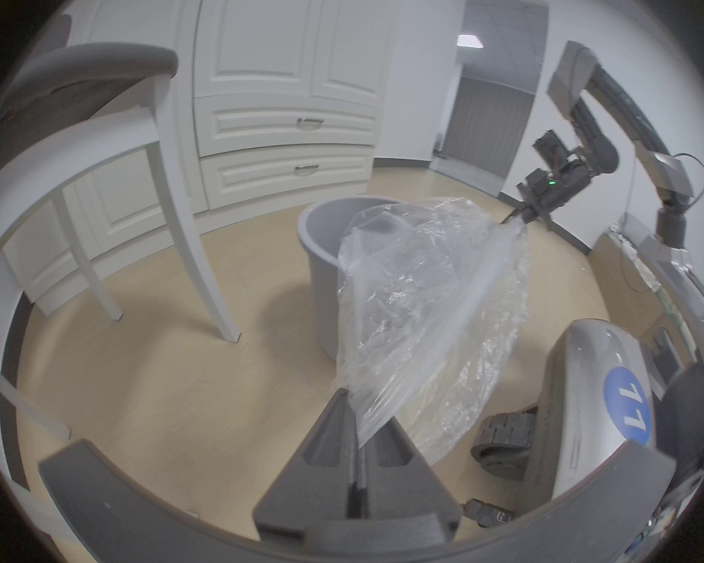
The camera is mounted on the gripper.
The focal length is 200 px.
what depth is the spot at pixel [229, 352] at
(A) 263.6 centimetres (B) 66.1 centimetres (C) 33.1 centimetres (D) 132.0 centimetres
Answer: (C)
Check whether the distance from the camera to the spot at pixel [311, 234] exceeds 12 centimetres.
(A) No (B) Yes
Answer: (B)
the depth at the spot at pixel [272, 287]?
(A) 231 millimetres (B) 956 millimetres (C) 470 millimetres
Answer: (C)
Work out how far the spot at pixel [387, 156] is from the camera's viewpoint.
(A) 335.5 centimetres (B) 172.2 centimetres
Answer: (B)
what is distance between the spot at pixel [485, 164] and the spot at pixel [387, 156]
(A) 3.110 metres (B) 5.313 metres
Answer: (B)
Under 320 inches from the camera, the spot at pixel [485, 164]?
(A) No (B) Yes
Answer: (B)
